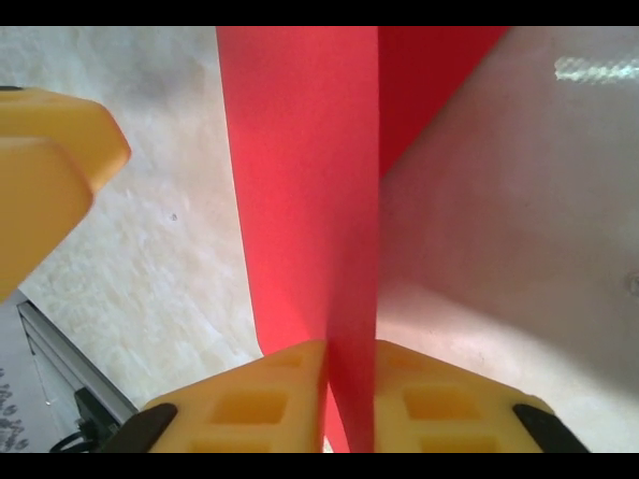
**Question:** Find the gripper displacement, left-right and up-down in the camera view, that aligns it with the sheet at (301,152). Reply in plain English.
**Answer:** The offset is 1.0 centimetres left and 4.1 centimetres up.

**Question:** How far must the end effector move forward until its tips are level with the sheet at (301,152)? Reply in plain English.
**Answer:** 1.9 centimetres in the pointing direction.

